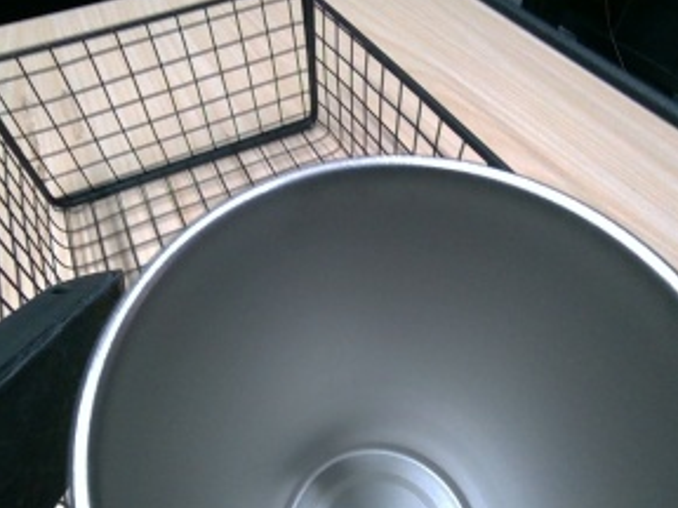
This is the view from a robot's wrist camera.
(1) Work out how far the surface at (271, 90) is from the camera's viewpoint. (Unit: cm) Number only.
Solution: 31.2
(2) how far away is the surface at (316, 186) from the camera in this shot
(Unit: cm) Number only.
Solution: 8.0
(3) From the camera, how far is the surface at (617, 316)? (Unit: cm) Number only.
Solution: 7.2
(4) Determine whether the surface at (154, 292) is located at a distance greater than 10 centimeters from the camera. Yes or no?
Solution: no
